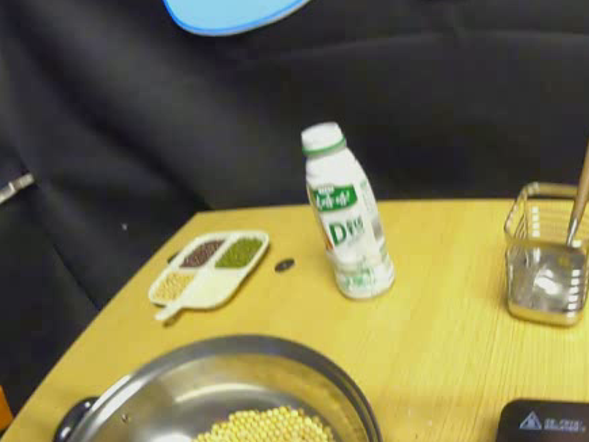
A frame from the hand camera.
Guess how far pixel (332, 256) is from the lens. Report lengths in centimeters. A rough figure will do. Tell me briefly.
46 cm from the camera.
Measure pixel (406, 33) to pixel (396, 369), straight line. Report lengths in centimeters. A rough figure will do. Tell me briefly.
Straight line: 52 cm.
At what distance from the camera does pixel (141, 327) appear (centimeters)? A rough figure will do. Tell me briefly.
Its depth is about 59 cm.
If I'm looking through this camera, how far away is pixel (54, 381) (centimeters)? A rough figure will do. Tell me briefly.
56 cm, roughly.
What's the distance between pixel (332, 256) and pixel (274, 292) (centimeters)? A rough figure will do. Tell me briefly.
That's roughly 12 cm.
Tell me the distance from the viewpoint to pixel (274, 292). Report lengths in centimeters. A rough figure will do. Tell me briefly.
54 cm or so.
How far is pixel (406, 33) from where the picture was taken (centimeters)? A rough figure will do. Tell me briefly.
Close to 57 cm.
